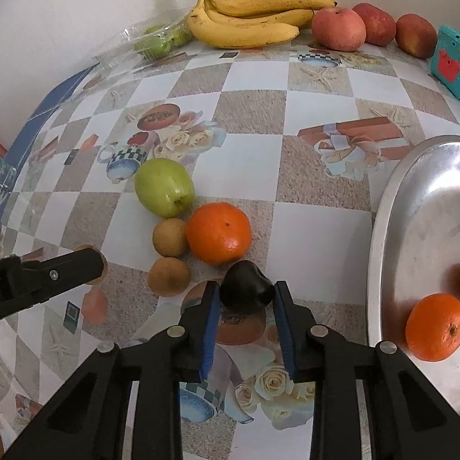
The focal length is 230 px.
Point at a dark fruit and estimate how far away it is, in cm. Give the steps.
Pixel: (245, 291)
Edge pixels: (227, 271), (261, 309)
Apparent span = sqrt((261 - 227)^2 + (309 - 271)^2) = 51 px
Actual span ≈ 2.6 cm
Distance = focal length * actual span / apparent span = 230 * 2.6 / 51 = 11.7 cm
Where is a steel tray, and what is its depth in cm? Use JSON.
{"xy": [422, 249], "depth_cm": 12.1}
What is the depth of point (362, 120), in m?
0.17
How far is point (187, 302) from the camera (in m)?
0.14
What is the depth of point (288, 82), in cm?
19.6
